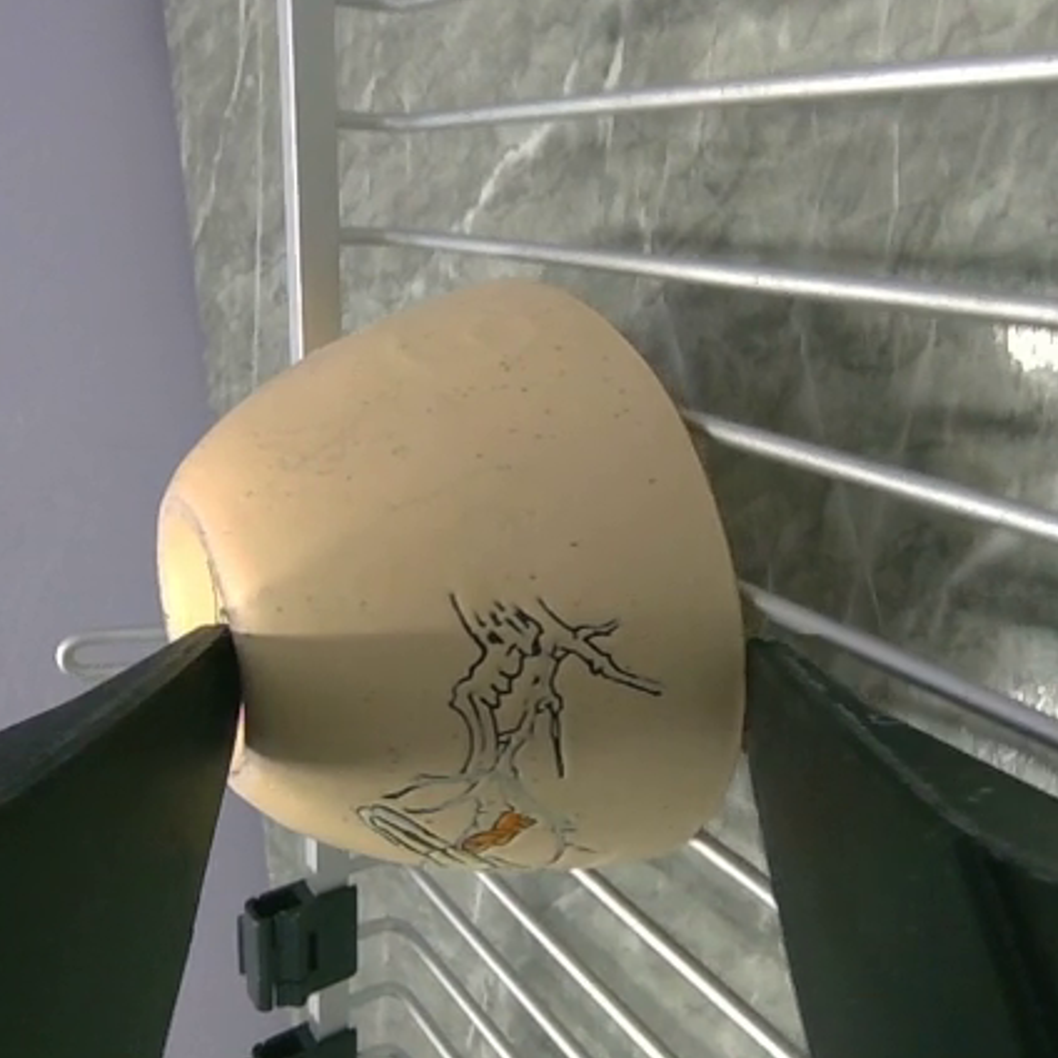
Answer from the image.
- required jaw opening for the tan bowl: 3 inches
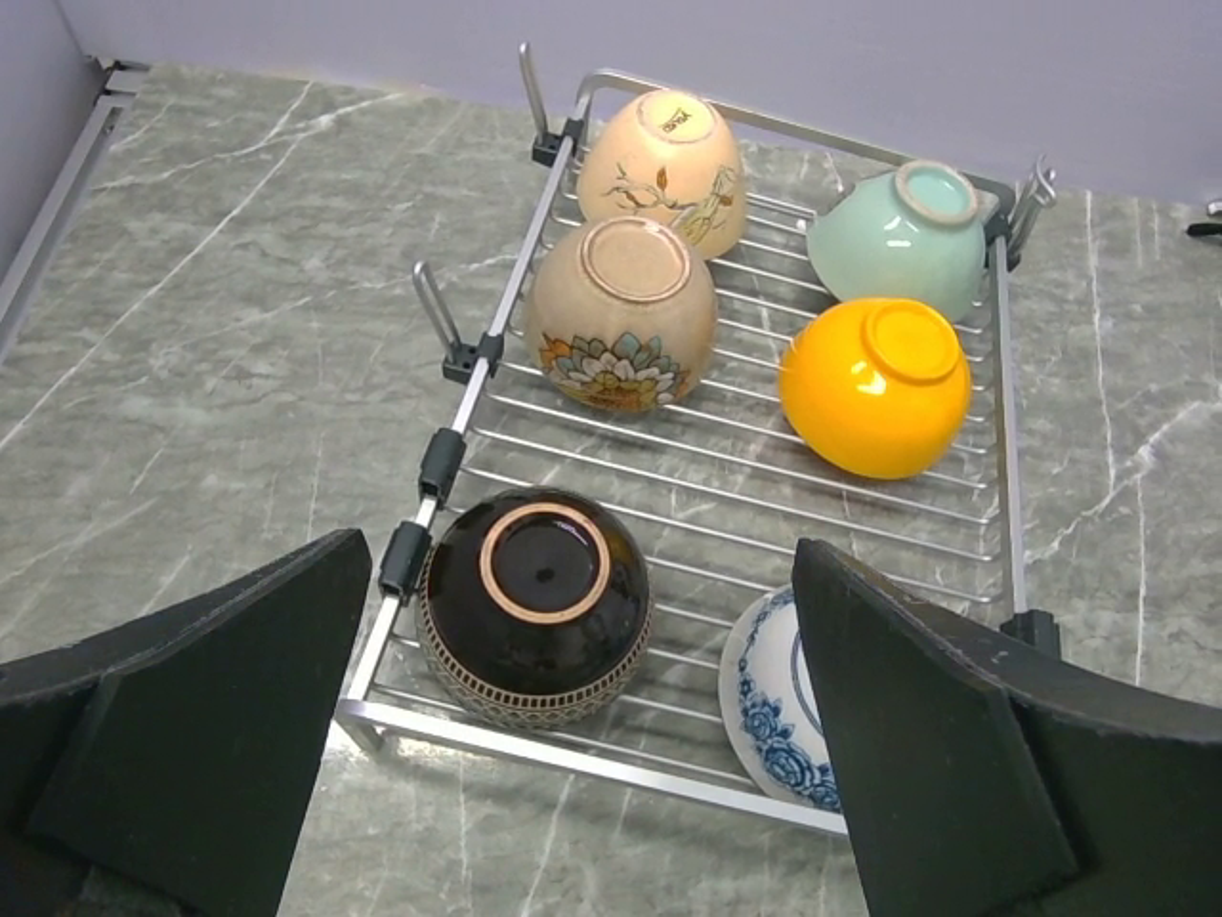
- required jaw opening for the yellow bowl at (875, 377): 4 inches
